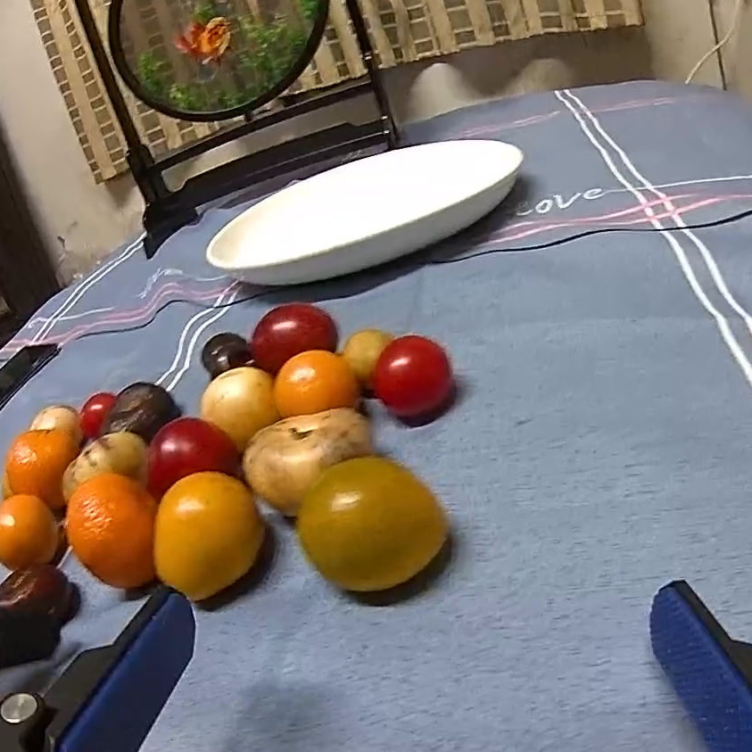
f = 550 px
Query: In terms of the image's left and right, which way does the maroon fruit seen at column 36, row 593 go to reach the plate seen at column 370, row 212?
Result: right
Query: Is the maroon fruit seen at column 36, row 593 a place that the black stand seen at column 218, row 20 reaches by moving closer to the camera or farther from the camera?
Result: closer
Query: Locate the maroon fruit seen at column 36, row 593 first; is the green-yellow fruit seen at column 372, row 524 on its left or right side in the image?
Result: right
Query: If the green-yellow fruit seen at column 372, row 524 stays put, does the black stand seen at column 218, row 20 need a nudge closer to the camera or farther from the camera to meet it?
Result: closer
